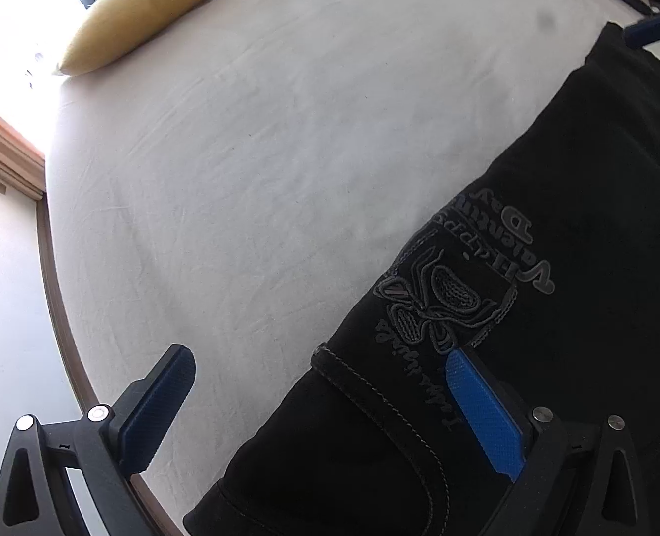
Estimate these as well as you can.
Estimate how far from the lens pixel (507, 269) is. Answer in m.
approximately 0.144 meters

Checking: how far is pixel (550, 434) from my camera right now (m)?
approximately 0.057 meters

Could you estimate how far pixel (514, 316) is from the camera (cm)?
approximately 13.7 centimeters

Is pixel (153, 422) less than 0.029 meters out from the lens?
nope

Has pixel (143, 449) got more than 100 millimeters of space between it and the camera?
nope

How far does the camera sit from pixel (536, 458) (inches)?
approximately 1.9 inches

